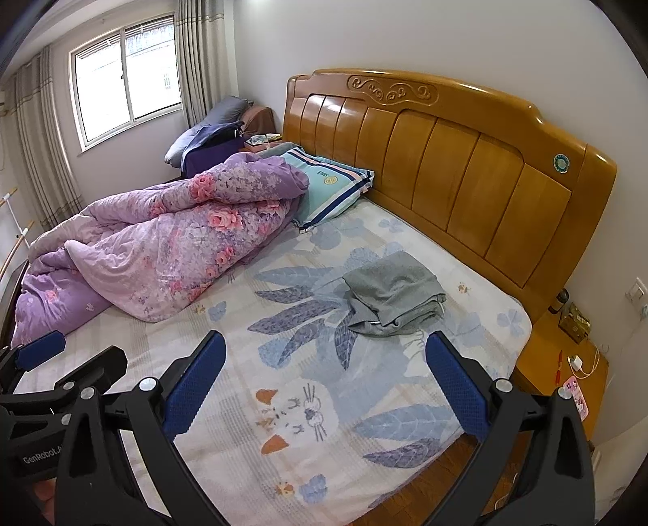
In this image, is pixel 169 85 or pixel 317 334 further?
pixel 169 85

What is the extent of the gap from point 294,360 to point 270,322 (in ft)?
0.354

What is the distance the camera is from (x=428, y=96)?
0.663 m

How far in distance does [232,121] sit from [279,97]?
0.548 metres

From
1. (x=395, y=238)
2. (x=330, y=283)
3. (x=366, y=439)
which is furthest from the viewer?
(x=395, y=238)

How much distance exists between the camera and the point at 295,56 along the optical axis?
1316 mm

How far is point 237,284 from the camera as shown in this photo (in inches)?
24.00

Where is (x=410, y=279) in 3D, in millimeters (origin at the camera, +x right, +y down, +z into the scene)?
(234, 40, 646)

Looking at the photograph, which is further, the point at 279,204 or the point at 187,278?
the point at 279,204

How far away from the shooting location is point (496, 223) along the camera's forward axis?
60.6 cm

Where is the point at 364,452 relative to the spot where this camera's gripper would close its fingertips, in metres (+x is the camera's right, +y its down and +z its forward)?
(0.065, 0.264, 0.186)

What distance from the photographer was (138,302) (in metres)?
0.509

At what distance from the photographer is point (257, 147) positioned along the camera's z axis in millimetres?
1622

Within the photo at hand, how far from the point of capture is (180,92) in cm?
201.2

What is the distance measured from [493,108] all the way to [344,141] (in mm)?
710

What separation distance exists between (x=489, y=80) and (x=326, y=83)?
0.855 m

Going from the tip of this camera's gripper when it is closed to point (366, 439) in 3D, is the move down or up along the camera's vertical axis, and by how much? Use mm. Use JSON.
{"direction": "down", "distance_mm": 250}

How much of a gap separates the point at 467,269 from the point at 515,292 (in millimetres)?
184

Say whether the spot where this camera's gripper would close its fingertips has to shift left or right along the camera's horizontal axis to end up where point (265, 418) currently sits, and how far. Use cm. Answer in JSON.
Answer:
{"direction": "left", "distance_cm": 9.9}

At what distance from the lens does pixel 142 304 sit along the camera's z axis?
510 mm

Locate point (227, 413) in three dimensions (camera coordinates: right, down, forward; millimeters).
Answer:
(-166, 259, 358)

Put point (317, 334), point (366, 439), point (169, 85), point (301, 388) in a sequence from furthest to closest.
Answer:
1. point (169, 85)
2. point (317, 334)
3. point (301, 388)
4. point (366, 439)

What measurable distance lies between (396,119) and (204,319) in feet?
3.006

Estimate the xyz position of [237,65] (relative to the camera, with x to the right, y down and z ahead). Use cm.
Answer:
(-103.3, -240.3, 217.1)

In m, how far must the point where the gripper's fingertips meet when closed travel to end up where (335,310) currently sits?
0.447

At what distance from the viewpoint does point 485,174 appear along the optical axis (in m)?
0.595

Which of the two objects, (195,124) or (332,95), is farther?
(195,124)
